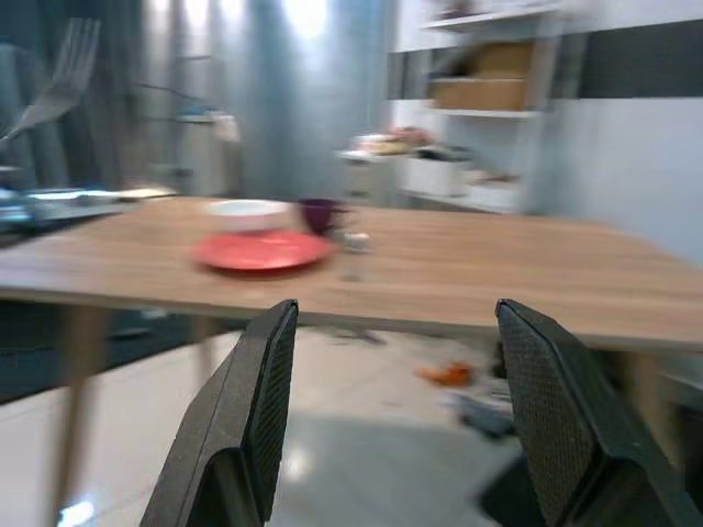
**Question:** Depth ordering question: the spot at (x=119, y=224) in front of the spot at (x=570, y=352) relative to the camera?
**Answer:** nope

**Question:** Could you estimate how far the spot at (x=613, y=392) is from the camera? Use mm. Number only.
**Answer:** 72

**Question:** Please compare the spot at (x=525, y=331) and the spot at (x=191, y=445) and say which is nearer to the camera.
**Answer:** spot at (x=191, y=445)

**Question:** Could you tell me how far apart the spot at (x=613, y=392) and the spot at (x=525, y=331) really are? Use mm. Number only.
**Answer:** 21

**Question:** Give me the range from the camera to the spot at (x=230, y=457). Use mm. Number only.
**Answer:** 67

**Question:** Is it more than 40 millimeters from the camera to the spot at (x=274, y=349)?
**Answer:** yep

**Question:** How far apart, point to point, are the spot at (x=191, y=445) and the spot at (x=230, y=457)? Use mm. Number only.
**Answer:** 6

